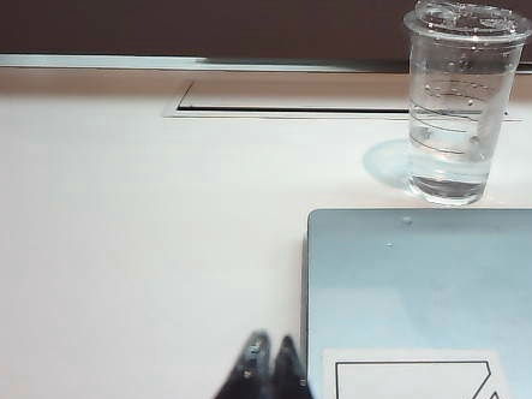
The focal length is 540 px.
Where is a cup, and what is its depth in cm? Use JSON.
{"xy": [465, 45], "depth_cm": 38.6}
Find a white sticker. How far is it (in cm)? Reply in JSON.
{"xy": [374, 386], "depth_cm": 26.8}
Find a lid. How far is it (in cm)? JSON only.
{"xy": [438, 19], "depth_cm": 41.0}
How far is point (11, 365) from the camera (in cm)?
29.8
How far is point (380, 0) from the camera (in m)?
0.69
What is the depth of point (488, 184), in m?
0.48
